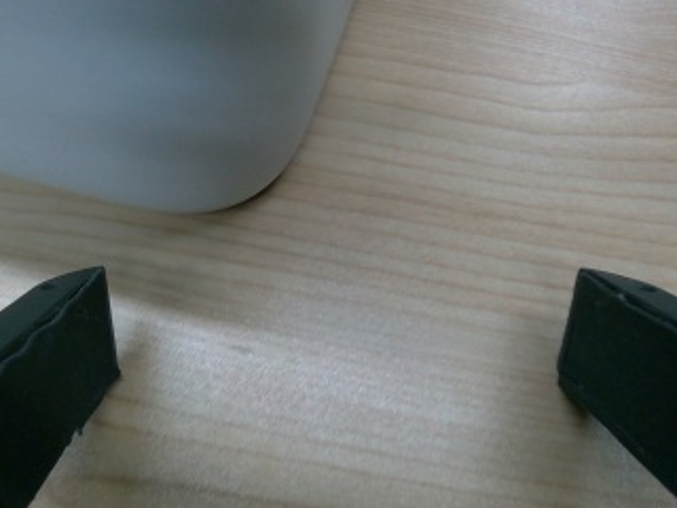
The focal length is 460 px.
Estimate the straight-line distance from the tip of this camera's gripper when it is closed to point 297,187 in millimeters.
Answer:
25

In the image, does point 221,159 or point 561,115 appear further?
point 561,115

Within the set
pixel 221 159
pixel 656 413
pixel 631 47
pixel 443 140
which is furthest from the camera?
pixel 631 47

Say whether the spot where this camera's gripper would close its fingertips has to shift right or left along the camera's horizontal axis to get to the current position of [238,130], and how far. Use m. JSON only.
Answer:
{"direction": "left", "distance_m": 0.018}

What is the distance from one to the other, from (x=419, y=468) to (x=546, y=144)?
0.088 metres

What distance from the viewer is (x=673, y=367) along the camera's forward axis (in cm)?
6.7

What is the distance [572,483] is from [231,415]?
0.065 meters

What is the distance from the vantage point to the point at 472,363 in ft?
0.322

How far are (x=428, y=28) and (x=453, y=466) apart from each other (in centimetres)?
12.4

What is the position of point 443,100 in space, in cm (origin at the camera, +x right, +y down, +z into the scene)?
(2.9, -4.3, 13.1)

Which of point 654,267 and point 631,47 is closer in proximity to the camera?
point 654,267

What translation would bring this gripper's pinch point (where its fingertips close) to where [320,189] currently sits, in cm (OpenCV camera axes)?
(-0.3, -2.3, 0.2)

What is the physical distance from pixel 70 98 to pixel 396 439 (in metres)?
0.089

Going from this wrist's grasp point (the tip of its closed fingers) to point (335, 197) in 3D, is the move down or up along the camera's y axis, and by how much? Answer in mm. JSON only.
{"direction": "up", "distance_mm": 20}

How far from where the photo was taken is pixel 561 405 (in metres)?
0.096

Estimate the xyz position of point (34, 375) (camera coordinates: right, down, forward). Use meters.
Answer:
(-0.041, 0.016, 0.058)

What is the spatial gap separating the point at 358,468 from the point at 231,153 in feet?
0.219

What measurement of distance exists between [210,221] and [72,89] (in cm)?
4.1

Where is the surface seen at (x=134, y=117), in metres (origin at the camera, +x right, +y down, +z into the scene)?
(-0.038, -0.026, 0.083)

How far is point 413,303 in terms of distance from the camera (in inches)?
4.05

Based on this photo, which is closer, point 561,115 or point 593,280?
point 593,280

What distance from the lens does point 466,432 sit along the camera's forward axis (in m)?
0.092

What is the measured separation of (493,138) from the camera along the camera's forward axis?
0.126 m

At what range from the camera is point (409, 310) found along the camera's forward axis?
0.102 m

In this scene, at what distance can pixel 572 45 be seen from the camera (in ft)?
0.476

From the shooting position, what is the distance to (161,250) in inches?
4.09

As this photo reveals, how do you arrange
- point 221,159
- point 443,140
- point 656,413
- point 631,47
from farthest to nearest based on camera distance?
1. point 631,47
2. point 443,140
3. point 221,159
4. point 656,413
